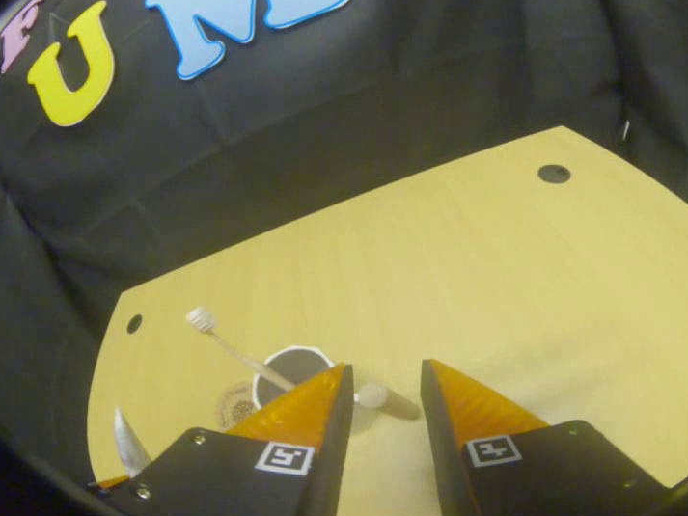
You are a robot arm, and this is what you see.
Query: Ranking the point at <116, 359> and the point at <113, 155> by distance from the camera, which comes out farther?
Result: The point at <113, 155>.
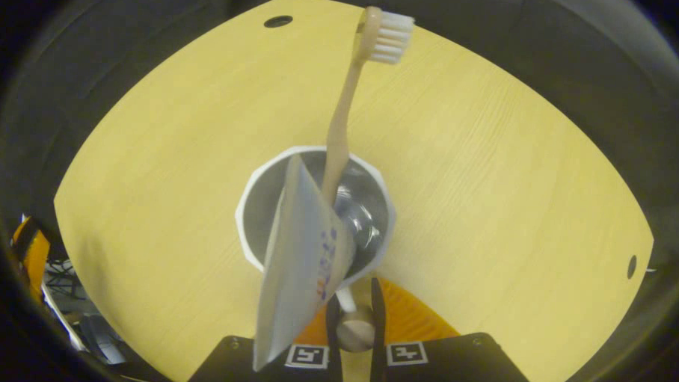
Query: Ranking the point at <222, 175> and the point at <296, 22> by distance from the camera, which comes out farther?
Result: The point at <296, 22>.
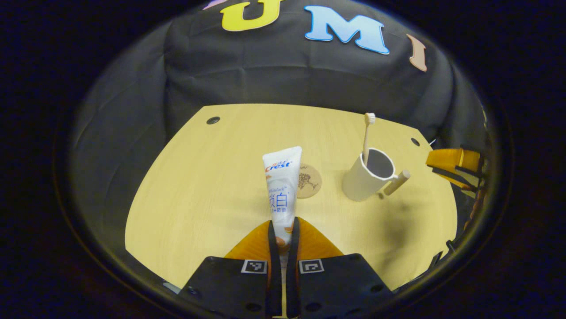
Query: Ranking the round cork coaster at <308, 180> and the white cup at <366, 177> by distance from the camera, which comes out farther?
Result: The round cork coaster.
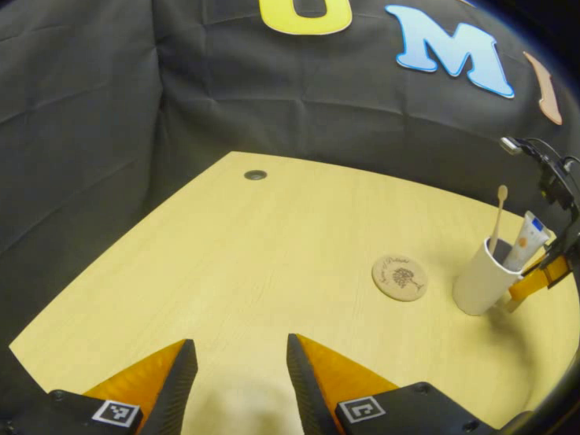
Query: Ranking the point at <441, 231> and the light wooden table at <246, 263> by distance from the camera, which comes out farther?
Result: The point at <441, 231>.
